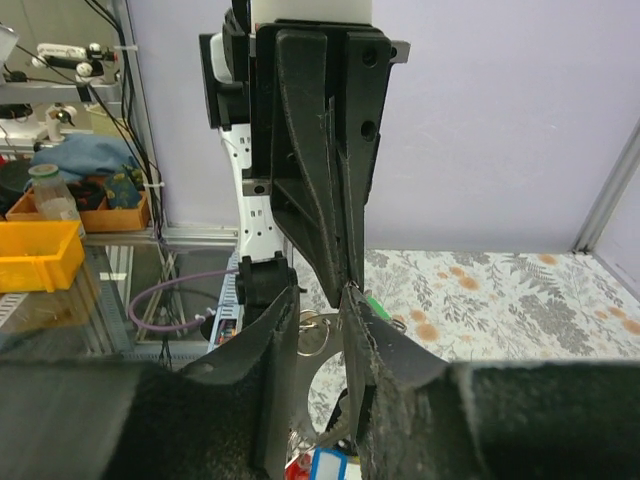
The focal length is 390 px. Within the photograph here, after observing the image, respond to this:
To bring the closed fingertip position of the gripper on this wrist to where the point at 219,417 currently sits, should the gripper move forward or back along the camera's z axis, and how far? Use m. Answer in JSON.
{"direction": "back", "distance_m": 0.101}

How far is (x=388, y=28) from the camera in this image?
68.3cm

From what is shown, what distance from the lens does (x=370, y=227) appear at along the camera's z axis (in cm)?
91.9

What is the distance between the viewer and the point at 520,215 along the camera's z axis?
0.921 m

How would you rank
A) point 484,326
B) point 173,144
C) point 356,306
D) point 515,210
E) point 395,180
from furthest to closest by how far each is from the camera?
point 515,210, point 395,180, point 173,144, point 484,326, point 356,306

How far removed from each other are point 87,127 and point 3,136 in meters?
0.217

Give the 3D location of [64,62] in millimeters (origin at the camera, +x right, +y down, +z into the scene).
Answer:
(-1052, -739, 1570)

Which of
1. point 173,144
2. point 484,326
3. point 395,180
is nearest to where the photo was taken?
point 484,326

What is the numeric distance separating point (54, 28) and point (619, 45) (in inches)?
91.13

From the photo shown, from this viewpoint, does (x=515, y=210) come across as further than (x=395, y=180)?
Yes

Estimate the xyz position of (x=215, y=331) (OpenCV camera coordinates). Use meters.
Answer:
(-0.179, 0.144, 0.646)

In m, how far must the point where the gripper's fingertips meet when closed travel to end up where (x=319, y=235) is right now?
0.045

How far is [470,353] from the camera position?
2.113 ft

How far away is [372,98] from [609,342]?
0.741m

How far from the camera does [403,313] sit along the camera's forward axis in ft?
2.324

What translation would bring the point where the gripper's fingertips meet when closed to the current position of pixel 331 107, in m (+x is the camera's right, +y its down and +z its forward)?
(0.004, -0.082, 0.031)

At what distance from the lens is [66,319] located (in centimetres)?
64.5

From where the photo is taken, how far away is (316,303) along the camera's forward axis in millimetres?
720

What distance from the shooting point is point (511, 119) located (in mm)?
788

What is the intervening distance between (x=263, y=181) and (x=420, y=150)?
656 millimetres

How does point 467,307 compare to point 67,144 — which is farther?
point 67,144

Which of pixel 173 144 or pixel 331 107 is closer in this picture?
pixel 331 107

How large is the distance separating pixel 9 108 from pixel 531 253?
145.0 cm

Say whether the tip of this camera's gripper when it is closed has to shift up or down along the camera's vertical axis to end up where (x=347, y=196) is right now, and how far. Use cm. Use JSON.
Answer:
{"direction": "up", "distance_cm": 4.1}

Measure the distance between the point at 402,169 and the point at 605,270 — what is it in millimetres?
512

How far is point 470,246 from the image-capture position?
0.966 metres

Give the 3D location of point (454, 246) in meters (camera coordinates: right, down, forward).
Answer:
(0.322, 0.005, 0.963)
